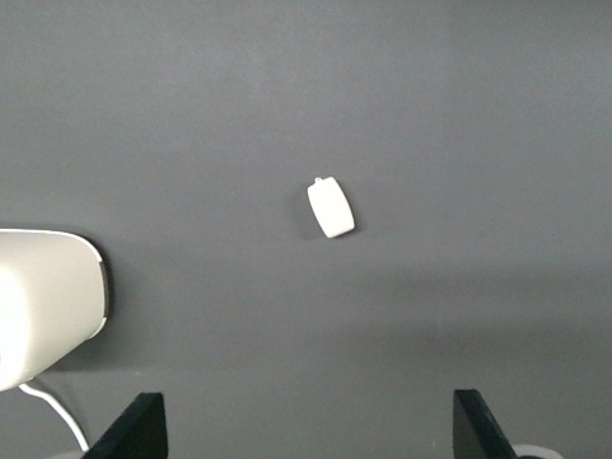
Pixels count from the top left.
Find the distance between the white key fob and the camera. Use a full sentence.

Seen from the camera, the white key fob lies at a depth of 560 millimetres.

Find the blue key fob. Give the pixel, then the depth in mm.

This photo doesn't show any blue key fob.

